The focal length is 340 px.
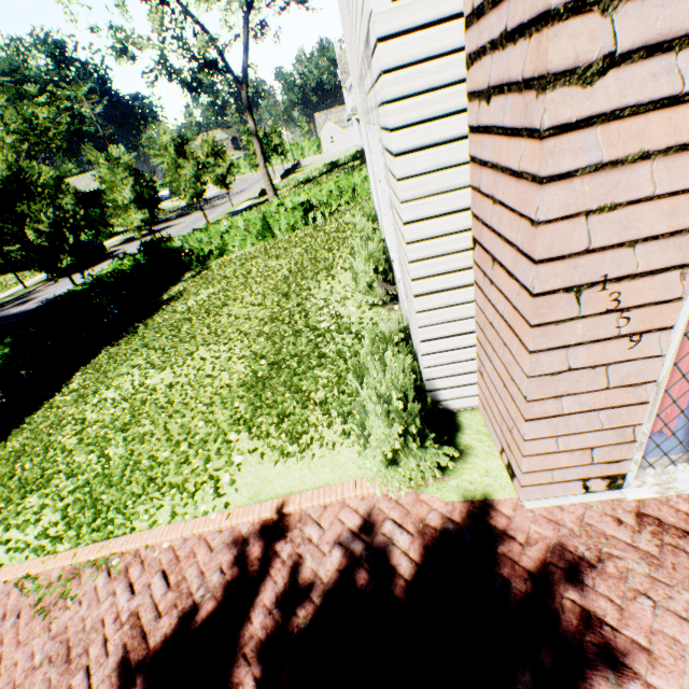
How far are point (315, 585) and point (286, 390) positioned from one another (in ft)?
8.36

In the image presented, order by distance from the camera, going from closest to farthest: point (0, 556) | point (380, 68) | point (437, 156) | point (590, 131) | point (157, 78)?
point (590, 131) < point (380, 68) < point (437, 156) < point (0, 556) < point (157, 78)

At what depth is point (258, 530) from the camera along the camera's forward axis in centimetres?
383

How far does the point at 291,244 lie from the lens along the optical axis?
1385 cm

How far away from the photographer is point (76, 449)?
6484 millimetres

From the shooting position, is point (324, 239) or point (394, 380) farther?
point (324, 239)

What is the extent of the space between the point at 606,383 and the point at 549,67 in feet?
6.01

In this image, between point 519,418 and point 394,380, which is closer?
point 519,418

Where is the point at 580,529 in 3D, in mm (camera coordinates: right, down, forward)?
(2002, 1564, 2918)

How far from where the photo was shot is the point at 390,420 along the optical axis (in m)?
3.09

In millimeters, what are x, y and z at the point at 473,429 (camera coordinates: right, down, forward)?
(1431, 940, 3832)

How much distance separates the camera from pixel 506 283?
2270mm

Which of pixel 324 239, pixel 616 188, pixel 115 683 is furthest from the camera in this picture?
pixel 324 239

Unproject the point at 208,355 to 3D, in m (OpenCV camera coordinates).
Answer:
(-3.14, 0.26, 7.95)

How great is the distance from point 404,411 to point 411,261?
61.4 inches

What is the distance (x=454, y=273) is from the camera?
9.98ft

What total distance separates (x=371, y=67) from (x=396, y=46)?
2.72ft

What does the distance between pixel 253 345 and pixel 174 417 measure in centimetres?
203

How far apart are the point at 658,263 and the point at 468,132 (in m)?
1.47

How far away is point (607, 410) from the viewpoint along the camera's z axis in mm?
2355

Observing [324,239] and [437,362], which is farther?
[324,239]

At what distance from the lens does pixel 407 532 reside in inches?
129

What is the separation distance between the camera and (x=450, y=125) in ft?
8.02
